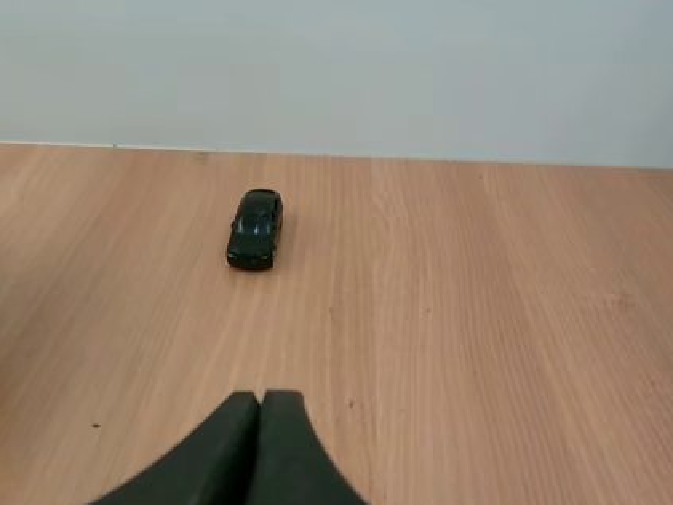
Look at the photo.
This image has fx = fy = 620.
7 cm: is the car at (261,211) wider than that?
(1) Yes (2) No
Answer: 2
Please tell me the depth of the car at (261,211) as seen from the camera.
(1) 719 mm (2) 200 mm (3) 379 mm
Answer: 3
